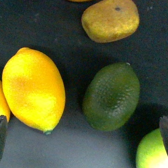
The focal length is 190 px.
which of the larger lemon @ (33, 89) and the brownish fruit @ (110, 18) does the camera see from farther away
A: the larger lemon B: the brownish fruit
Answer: B: the brownish fruit
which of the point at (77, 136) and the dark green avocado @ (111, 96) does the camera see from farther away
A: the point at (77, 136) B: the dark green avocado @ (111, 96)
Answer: A: the point at (77, 136)
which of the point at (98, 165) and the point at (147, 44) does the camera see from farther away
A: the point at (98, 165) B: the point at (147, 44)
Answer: B: the point at (147, 44)
